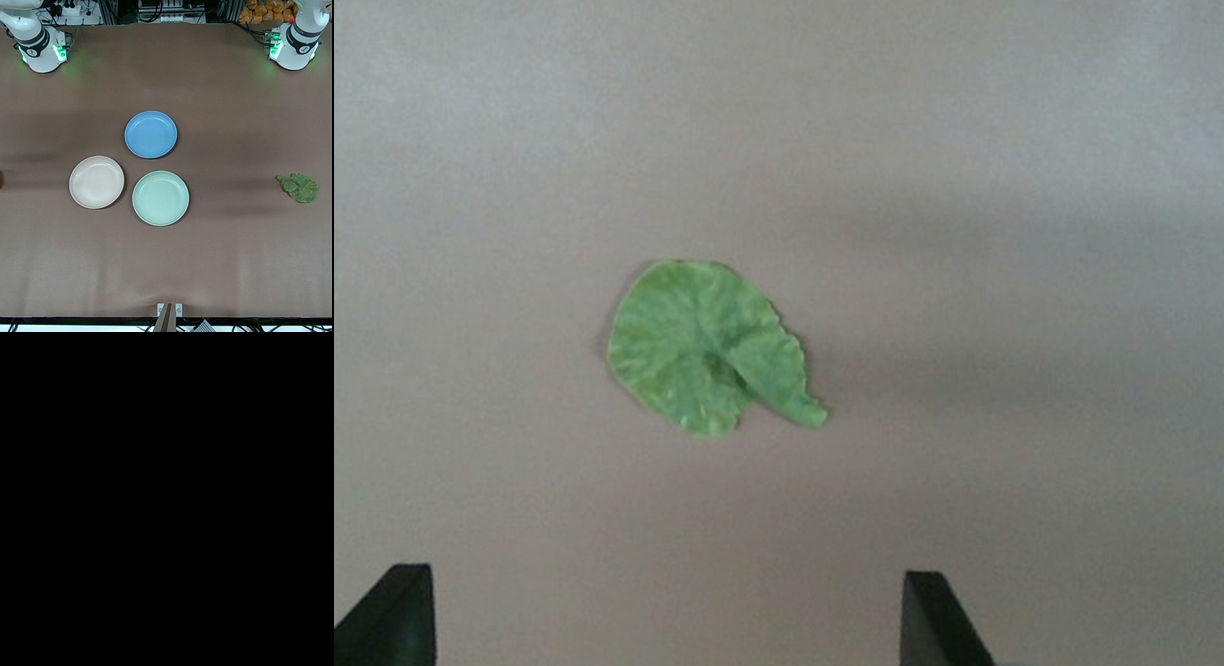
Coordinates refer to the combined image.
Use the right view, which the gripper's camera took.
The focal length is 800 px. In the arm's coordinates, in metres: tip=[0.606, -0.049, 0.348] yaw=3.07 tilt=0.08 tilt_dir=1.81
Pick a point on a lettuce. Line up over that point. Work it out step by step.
Lettuce: pixel (710, 349)
Going straight down, the gripper lands at: (691, 321)
Error right in the image ≈ 0.011 m
Error up in the image ≈ -0.018 m
Image right, in the arm's axes = (cos(yaw), sin(yaw)) = (cos(3.07), sin(3.07)) = (-0.997, 0.072)
Image up, in the arm's axes = (-sin(yaw), cos(yaw)) = (-0.072, -0.997)
Move = error right * image right + error up * image up = 0.011 * (-0.997, 0.072) + (-0.018) * (-0.072, -0.997) = (-0.010, 0.019) m
Target = tip + move = (0.606, -0.049) + (-0.010, 0.019) = (0.596, -0.030) m
Distance to move = sqrt((-0.010)^2 + 0.019^2) = 0.021 m
Lined up to begin with (within 0.02 m)? 0.021 >= 0.02, so no
